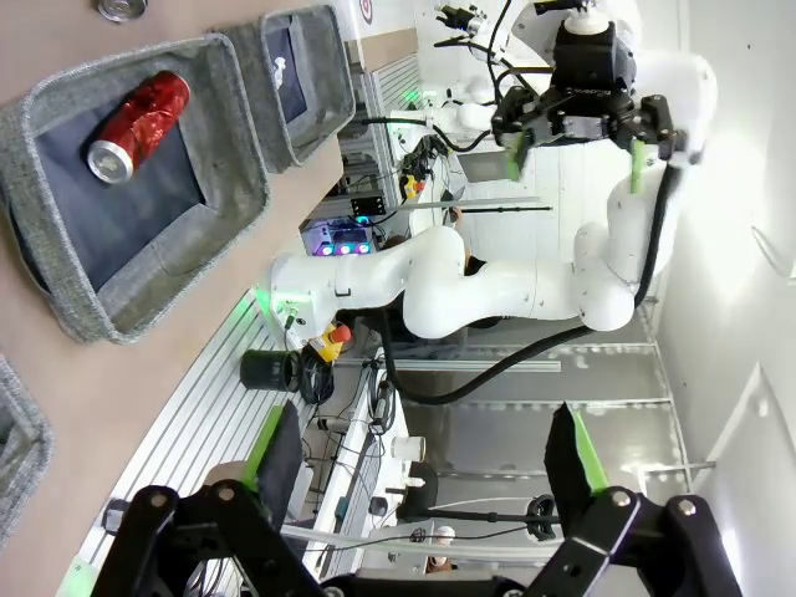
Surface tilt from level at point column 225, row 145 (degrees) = 89 degrees
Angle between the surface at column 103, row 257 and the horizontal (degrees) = 2 degrees
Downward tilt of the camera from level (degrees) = 15 degrees
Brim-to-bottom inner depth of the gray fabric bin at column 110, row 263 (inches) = 2.9 inches
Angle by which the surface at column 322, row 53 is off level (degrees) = 88 degrees
